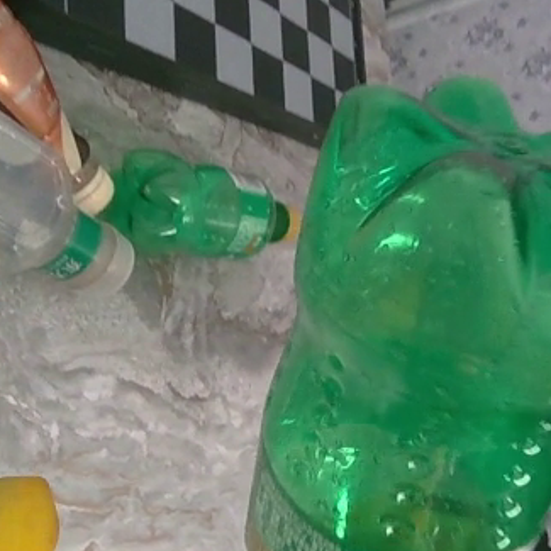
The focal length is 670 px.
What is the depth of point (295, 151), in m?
0.597
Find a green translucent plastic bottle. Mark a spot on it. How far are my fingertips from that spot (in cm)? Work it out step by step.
Where the fingertips would meet: pixel (338, 512), depth: about 9.3 cm
Green translucent plastic bottle: pixel (172, 205), depth: about 38.1 cm
Forward = object depth - fingertip depth = 38.1 - 9.3 = 28.8 cm
Right of the fingertips: about -9.1 cm
Down from the fingertips: about -6.7 cm
Total distance = sqrt(forward^2 + right^2 + down^2) = sqrt(28.8^2 + (-9.1)^2 + (-6.7)^2) = 30.9 cm
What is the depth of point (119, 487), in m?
0.389
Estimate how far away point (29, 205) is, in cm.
29.7
